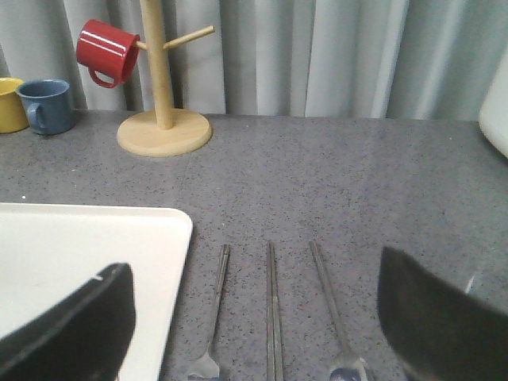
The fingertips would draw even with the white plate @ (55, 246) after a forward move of 0.269 m.
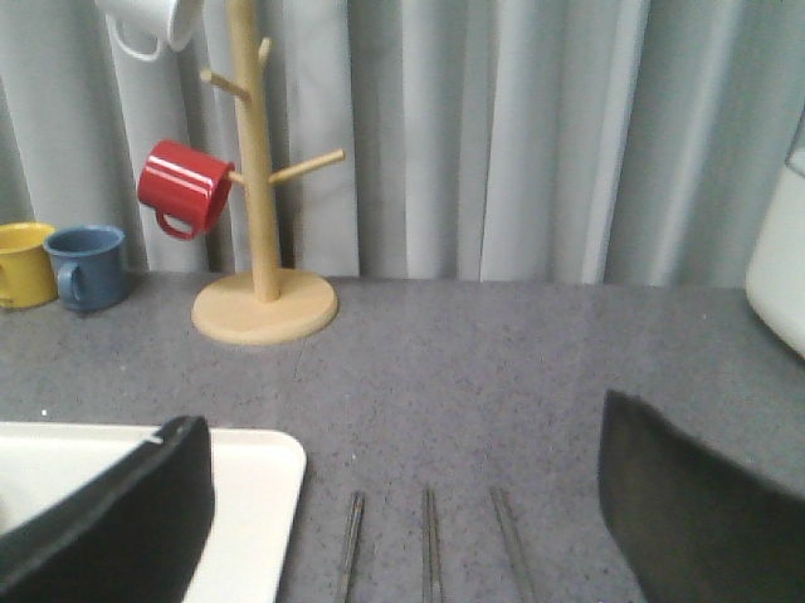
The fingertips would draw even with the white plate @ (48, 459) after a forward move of 0.278 m.
